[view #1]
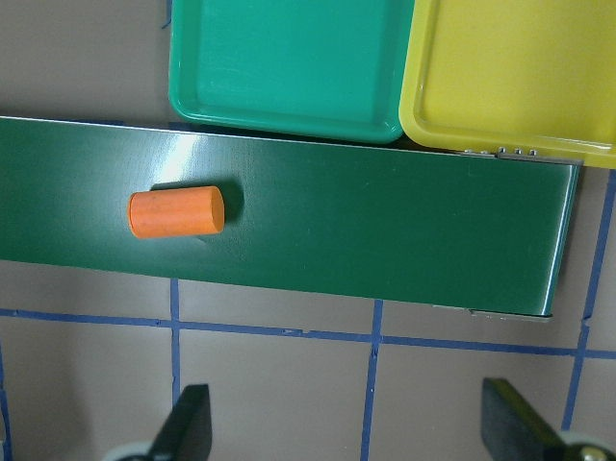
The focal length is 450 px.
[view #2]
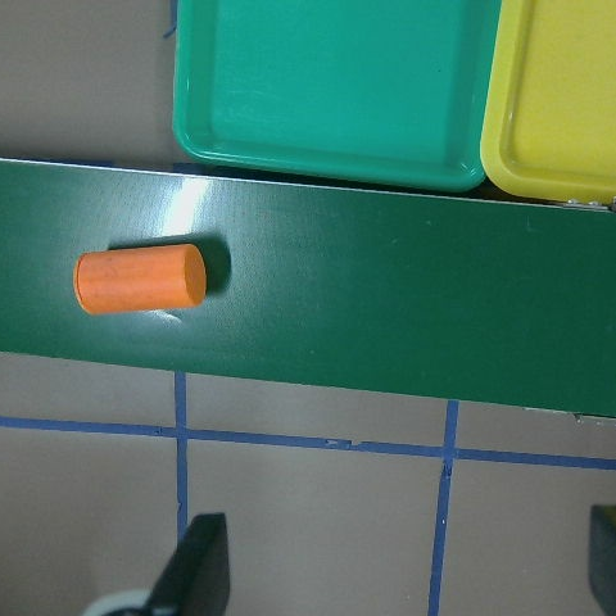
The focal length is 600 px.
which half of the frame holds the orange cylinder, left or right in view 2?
left
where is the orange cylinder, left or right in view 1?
left
